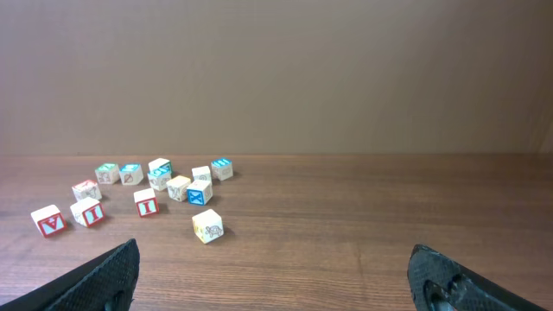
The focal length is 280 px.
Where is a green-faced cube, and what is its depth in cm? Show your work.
Pixel: (108, 169)
Edges: (96, 173), (117, 173)
Size in the image = 117 - 96 = 21 px
True size ~ 3.8 cm
Distance = focal length * true size / size in the image = 280 * 3.8 / 21 = 50.7 cm
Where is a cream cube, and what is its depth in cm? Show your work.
Pixel: (177, 185)
Edges: (174, 198), (180, 175)
Size in the image = sqrt((180 - 174)**2 + (198 - 175)**2) = 24 px
True size ~ 4.1 cm
Distance = focal length * true size / size in the image = 280 * 4.1 / 24 = 47.8 cm
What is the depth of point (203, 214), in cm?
38.7
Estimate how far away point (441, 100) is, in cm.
57.8
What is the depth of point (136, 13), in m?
0.542
